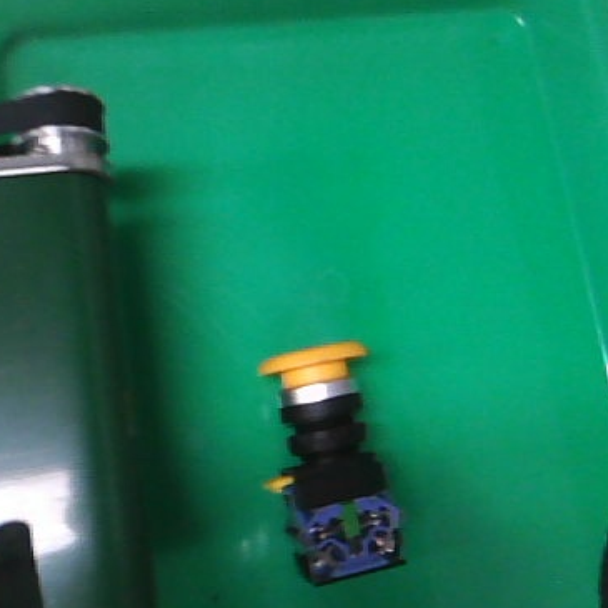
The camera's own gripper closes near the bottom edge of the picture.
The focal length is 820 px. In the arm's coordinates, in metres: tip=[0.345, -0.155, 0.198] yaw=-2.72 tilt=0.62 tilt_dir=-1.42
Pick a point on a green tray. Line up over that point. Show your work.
Green tray: at (398, 164)
Going straight down, the gripper lands at: (244, 566)
Offset right in the picture ≈ 0.062 m
Offset up in the picture ≈ 0.155 m
Picture right, in the arm's axes = (cos(yaw), sin(yaw)) = (cos(-2.72), sin(-2.72)) = (-0.912, -0.409)
Picture up, in the arm's axes = (-sin(yaw), cos(yaw)) = (0.409, -0.912)
Move = offset right · picture right + offset up · picture up = 0.062 · (-0.912, -0.409) + 0.155 · (0.409, -0.912) = (0.007, -0.167) m
New position = tip + move = (0.345, -0.155) + (0.007, -0.167) = (0.352, -0.322) m
Length of the move = √(0.007² + (-0.167)²) = 0.167 m
Lined up before moving (within 0.02 m)? 0.167 ≥ 0.02, so no
